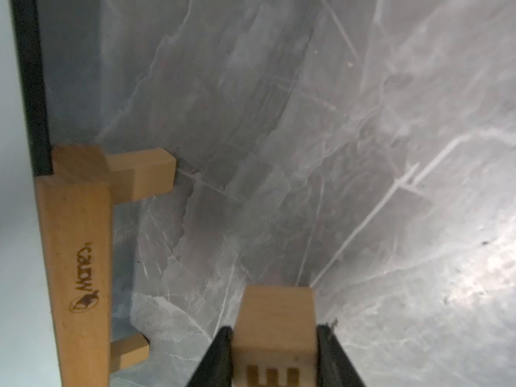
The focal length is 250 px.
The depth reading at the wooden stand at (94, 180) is 8.8 cm.
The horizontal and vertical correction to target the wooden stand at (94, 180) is 6.0 cm left and 5.2 cm up.
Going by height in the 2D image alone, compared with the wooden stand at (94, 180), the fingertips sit lower.
